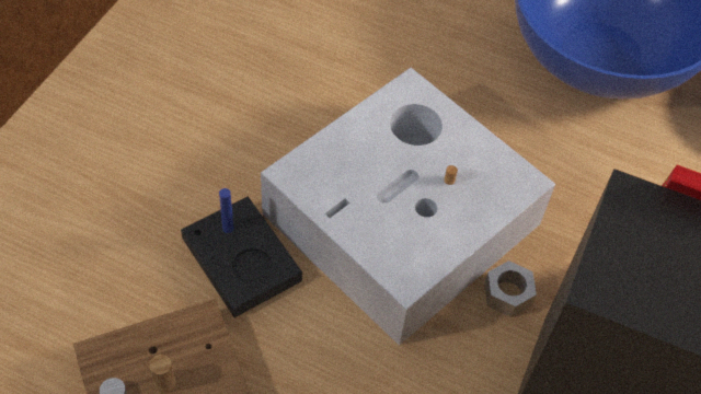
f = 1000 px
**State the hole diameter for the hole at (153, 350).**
approx. 0.6 cm

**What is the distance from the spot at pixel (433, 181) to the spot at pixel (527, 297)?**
approx. 10.4 cm

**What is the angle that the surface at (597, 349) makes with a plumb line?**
approx. 0°

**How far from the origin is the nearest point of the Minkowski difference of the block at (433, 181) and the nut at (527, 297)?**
approx. 0.6 cm

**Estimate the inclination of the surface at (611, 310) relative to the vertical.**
approx. 90°

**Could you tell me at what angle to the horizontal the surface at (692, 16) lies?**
approx. 60°

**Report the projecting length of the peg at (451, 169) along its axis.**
approx. 1.3 cm

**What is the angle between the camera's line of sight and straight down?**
approx. 34°

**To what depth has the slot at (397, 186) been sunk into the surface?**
approx. 0.5 cm

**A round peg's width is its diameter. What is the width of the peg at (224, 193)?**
approx. 0.8 cm

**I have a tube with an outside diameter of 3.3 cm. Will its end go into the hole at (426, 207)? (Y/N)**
N

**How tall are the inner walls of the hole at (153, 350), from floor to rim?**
approx. 0.9 cm

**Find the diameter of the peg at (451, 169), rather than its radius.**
approx. 0.8 cm

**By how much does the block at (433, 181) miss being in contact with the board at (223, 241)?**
approx. 0.5 cm

